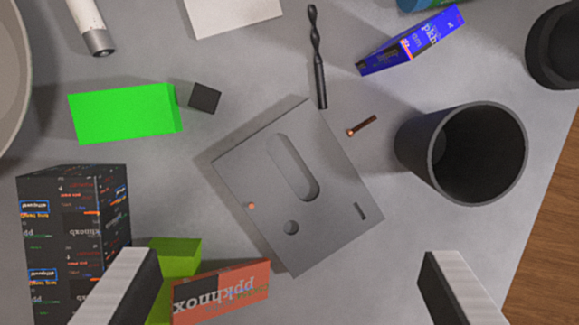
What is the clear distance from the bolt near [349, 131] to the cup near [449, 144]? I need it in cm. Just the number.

2.7

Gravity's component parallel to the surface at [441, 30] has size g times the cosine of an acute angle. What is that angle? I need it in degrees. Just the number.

90

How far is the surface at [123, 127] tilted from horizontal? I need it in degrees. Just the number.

0

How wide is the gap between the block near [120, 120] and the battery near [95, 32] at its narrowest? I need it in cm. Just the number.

3.2

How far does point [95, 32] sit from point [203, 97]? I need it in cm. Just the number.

10.5

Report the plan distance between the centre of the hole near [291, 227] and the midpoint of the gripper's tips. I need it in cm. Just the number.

6.6

